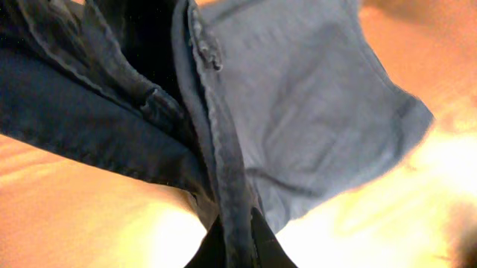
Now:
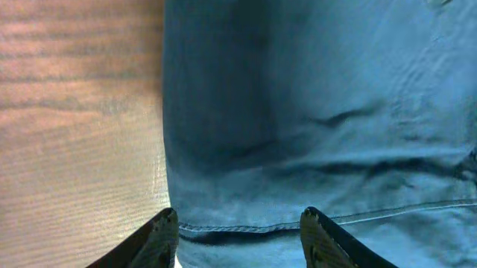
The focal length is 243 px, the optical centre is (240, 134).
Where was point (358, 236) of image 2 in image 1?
[259, 193]
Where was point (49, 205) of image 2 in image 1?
[39, 229]
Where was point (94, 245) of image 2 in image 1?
[75, 250]
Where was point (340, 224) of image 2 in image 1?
[243, 187]
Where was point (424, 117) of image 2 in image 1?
[268, 106]
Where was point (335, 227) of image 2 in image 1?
on the gripper
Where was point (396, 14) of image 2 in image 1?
[224, 58]
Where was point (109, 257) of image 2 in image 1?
on the gripper
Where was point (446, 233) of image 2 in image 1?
[317, 173]
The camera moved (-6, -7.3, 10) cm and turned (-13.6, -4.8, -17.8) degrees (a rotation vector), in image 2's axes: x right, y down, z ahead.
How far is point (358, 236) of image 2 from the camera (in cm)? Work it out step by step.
In image 1: (259, 193)
Lens distortion: small
Corrected for the turn = (259, 193) rotated by (13.6, 4.8, 17.8) degrees = (269, 141)
Parallax in y = 141 - 236 = -95 px
Pixels from centre = 141 - 134 = 7 px
Depth = (focal length * move down - pixels from centre * move ahead) / parallax = (243 * (-7.3) - 7 * 10) / (-95) = (-1773.9 - 70) / (-95) = -1843.9 / (-95) = 19.4 cm
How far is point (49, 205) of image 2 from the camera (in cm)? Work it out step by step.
In image 1: (39, 229)
Lens distortion: small
Corrected for the turn = (39, 229) rotated by (13.6, 4.8, 17.8) degrees = (68, 109)
Parallax in y = 109 - 205 = -96 px
Pixels from centre = 109 - 134 = -25 px
Depth = (focal length * move down - pixels from centre * move ahead) / parallax = (243 * (-7.3) - (-25) * 10) / (-96) = (-1773.9 - (-250)) / (-96) = -1523.9 / (-96) = 15.9 cm
